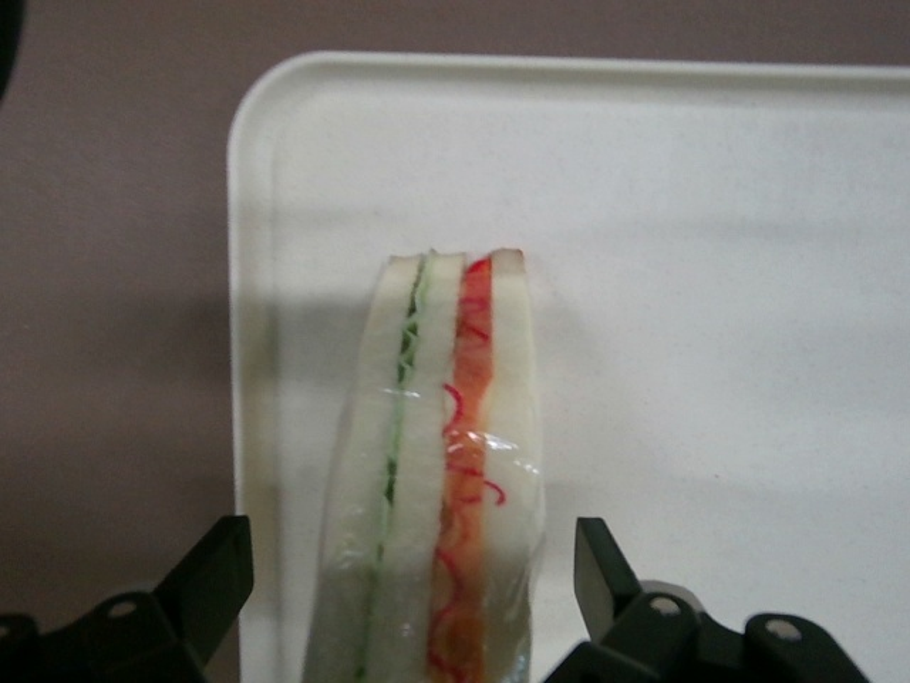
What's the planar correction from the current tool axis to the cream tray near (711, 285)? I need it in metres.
Right by 0.100 metres / up by 0.069 metres
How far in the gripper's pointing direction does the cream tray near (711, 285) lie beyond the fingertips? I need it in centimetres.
~3.9 centimetres
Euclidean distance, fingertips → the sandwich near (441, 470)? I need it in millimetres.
~37 millimetres
